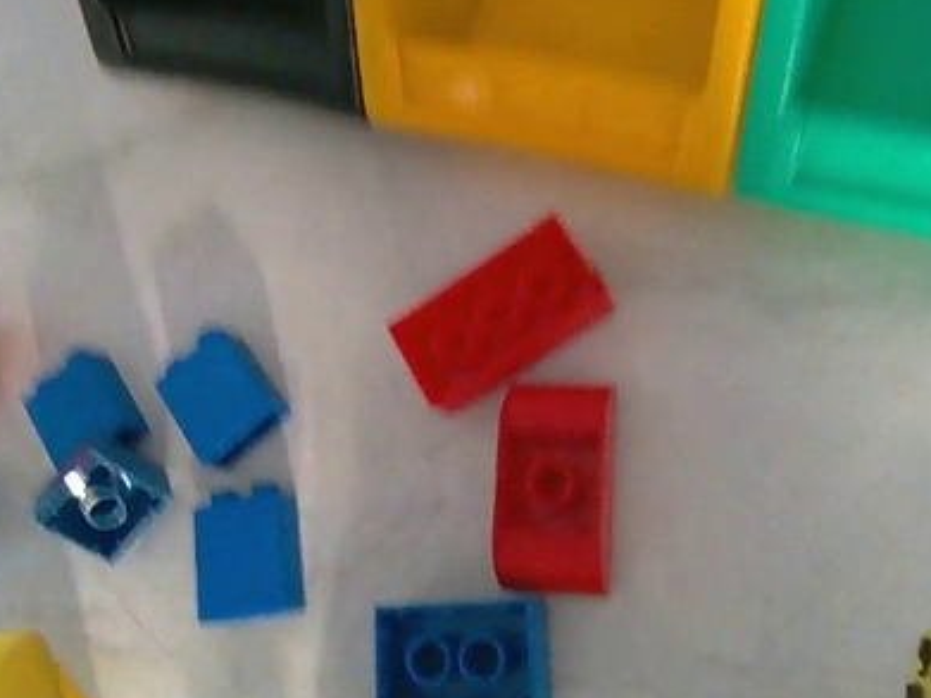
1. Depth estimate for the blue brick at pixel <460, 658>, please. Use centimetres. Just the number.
26.4
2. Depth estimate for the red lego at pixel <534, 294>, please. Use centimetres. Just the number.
28.8
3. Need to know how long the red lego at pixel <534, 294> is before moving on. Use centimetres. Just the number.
6.4
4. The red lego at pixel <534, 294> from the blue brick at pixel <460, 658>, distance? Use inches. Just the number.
4.3
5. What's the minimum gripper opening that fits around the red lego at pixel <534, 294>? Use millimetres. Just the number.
35
